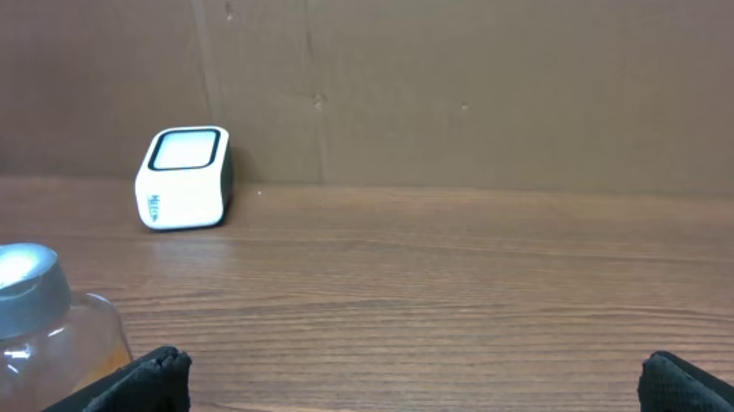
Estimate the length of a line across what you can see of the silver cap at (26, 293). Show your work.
Physical span ≈ 3.5 cm
Opposite edges: (26, 243), (26, 334)
Span in pixels = 334 - 243 = 91 px
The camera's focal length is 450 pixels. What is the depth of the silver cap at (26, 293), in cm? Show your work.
Distance from the camera = focal length * physical span / span in pixels = 450 * 3.5 / 91 = 17.3 cm
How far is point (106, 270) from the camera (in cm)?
44.6
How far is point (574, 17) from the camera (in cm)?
53.6
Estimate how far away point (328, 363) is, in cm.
33.7
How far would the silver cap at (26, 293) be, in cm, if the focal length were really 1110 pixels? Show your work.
Distance from the camera = focal length * physical span / span in pixels = 1110 * 3.5 / 91 = 42.7 cm
